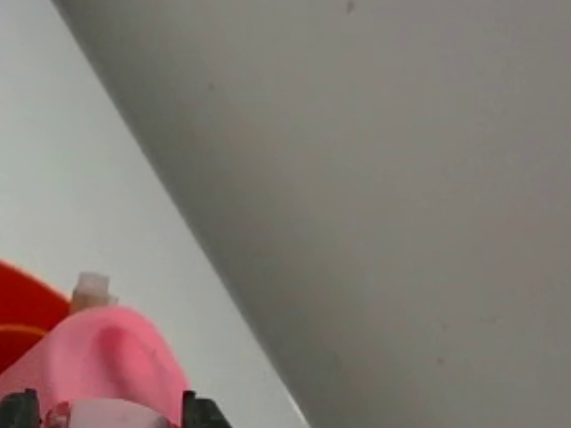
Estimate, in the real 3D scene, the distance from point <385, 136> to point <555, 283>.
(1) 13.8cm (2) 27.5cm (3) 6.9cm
(1)

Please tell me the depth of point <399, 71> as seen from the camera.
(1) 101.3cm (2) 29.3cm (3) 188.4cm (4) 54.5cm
(4)

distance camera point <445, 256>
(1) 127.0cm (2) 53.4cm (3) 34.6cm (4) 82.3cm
(2)

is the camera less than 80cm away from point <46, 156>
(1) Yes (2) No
(1)

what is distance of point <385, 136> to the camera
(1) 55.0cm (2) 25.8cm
(1)

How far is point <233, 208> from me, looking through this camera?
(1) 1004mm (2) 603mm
(2)

